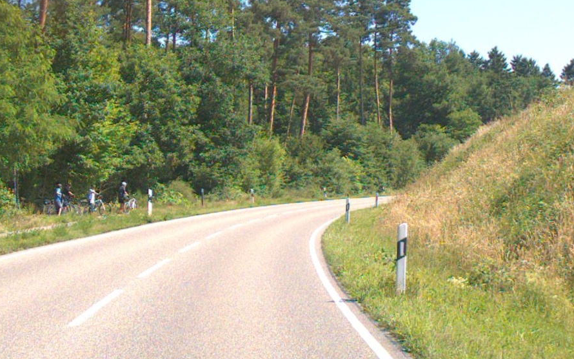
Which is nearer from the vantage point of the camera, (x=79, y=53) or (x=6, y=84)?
(x=6, y=84)

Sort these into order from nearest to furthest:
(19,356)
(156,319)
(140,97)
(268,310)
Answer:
(19,356), (156,319), (268,310), (140,97)

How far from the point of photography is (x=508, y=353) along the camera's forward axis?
8.81m

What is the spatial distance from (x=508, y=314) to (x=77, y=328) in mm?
4740

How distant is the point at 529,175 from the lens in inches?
875

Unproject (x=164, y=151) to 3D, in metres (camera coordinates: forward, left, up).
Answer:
(68.80, 8.15, 1.76)

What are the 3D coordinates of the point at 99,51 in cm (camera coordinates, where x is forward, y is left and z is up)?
(5954, 1080, 701)

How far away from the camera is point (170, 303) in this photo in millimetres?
13056

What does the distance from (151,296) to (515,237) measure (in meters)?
6.59

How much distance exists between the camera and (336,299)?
14126 mm

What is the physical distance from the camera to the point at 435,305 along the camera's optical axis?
12508 millimetres

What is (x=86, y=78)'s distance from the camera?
55.7 metres

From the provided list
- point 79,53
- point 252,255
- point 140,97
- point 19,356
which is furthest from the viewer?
point 140,97

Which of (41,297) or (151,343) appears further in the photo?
(41,297)

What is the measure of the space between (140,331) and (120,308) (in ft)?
6.16

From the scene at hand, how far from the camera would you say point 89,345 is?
952cm

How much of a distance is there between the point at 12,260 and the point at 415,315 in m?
10.2

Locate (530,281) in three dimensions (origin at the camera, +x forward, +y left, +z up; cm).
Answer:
(1298, -297, -120)

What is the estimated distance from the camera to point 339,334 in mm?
10793

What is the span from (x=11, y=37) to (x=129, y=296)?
30.1 metres

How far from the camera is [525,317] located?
11552mm

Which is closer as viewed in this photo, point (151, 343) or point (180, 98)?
point (151, 343)

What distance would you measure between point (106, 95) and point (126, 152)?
988 centimetres
